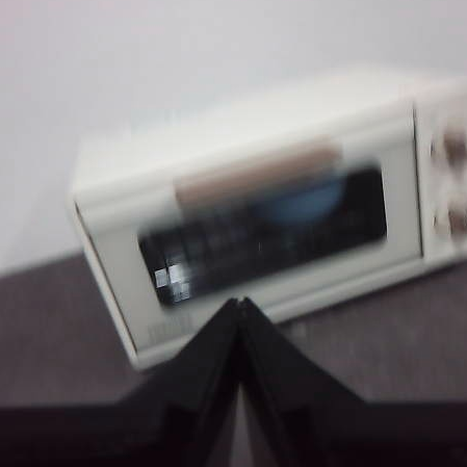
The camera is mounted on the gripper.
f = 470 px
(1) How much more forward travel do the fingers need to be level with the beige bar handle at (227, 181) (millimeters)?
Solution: Close to 254mm.
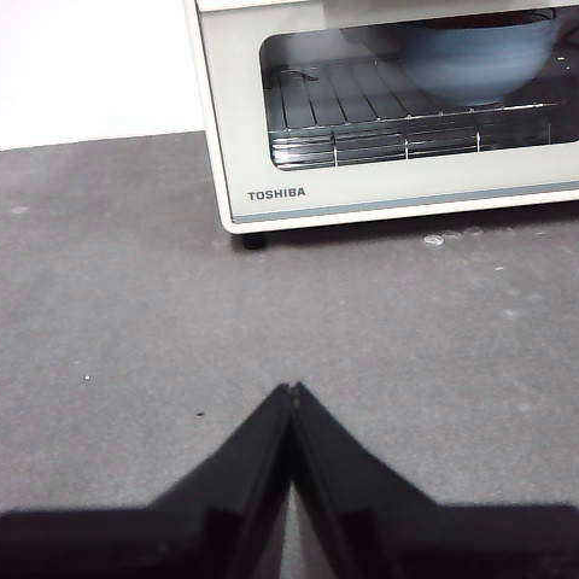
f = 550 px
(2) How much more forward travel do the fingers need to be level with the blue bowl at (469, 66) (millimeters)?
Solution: Close to 278mm.
